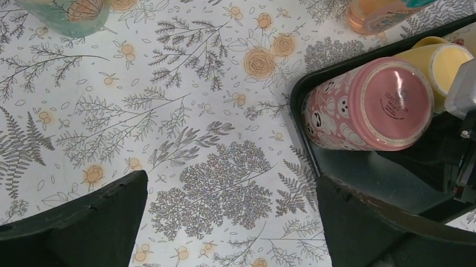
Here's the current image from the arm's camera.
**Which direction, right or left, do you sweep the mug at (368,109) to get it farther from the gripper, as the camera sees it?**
Right.

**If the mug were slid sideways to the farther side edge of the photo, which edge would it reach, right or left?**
Left.

